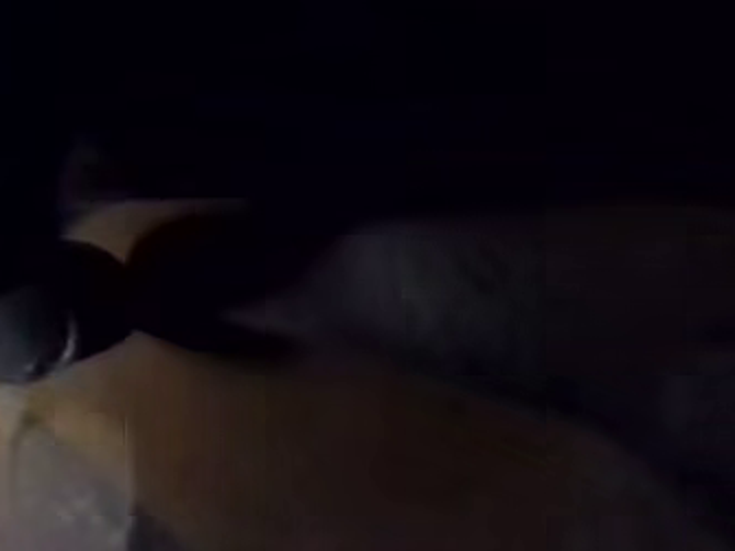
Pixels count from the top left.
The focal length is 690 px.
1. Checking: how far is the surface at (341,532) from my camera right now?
roughly 9.2 cm
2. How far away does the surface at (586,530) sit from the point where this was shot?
roughly 8.4 cm
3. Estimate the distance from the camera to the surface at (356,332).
roughly 8.7 cm
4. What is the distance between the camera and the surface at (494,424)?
roughly 8.7 cm
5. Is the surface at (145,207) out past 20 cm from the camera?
no
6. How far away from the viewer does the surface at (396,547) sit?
roughly 8.9 cm
